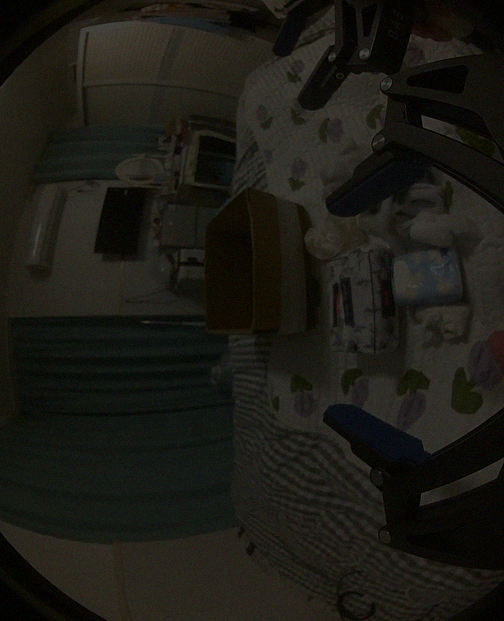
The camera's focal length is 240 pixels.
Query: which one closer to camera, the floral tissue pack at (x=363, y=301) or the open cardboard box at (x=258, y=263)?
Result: The floral tissue pack is closer.
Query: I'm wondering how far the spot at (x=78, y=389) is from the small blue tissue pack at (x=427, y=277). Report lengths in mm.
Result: That's roughly 2487 mm.
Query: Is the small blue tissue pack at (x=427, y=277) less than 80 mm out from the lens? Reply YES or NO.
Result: NO
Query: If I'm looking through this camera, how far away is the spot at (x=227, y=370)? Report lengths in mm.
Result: The spot at (x=227, y=370) sits about 1629 mm away.
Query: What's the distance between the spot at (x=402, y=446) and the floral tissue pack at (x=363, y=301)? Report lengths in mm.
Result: Roughly 188 mm.
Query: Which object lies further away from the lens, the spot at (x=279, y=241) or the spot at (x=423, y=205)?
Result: The more distant is the spot at (x=279, y=241).
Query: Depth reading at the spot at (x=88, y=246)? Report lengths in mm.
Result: The spot at (x=88, y=246) sits about 1781 mm away.
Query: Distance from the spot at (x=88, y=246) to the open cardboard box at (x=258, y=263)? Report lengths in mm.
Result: Just about 2264 mm.
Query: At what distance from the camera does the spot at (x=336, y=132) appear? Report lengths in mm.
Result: Looks like 297 mm.
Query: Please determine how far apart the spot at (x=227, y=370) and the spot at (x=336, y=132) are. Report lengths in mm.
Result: 1541 mm or so.
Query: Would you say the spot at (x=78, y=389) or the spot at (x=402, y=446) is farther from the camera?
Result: The spot at (x=78, y=389) is further.
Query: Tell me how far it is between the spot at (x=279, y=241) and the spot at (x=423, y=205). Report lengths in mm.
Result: roughly 202 mm
